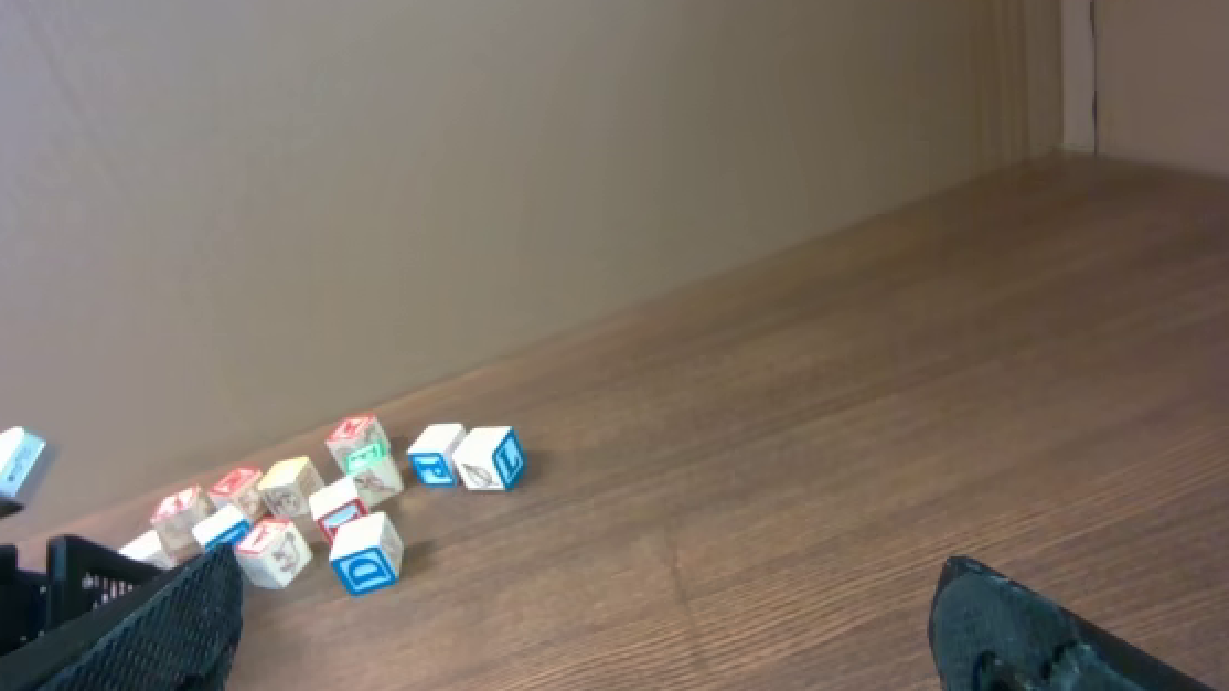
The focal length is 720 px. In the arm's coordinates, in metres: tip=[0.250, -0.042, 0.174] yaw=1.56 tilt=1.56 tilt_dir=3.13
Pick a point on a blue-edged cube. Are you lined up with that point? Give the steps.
Blue-edged cube: at (365, 557)
Where the gripper would land if lowered straight down: below the image
Error right in the image ≈ -0.186 m
Error up in the image ≈ 0.237 m
Image right, in the arm's axes = (cos(yaw), sin(yaw)) = (cos(1.56), sin(1.56)) = (0.011, 1.000)
Image up, in the arm's axes = (-sin(yaw), cos(yaw)) = (-1.000, 0.011)
Move = error right · image right + error up · image up = -0.186 · (0.011, 1.000) + 0.237 · (-1.000, 0.011) = (-0.239, -0.183) m
Goal = tip + move = (0.250, -0.042) + (-0.239, -0.183) = (0.011, -0.225) m
Distance to move = √((-0.239)² + (-0.183)²) = 0.301 m
Lined up (within 0.02 m)? 0.301 ≥ 0.02, so no
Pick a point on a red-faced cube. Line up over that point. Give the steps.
Red-faced cube: at (336, 504)
Where the gripper would land if lowered straight down: below the image
Error right in the image ≈ -0.219 m
Error up in the image ≈ 0.288 m
Image right, in the arm's axes = (cos(yaw), sin(yaw)) = (cos(1.56), sin(1.56)) = (0.011, 1.000)
Image up, in the arm's axes = (-sin(yaw), cos(yaw)) = (-1.000, 0.011)
Move = error right · image right + error up · image up = -0.219 · (0.011, 1.000) + 0.288 · (-1.000, 0.011) = (-0.290, -0.216) m
Goal = tip + move = (0.250, -0.042) + (-0.290, -0.216) = (-0.040, -0.258) m
Distance to move = √((-0.290)² + (-0.216)²) = 0.362 m
Lined up before moving (within 0.02 m)? 0.362 ≥ 0.02, so no
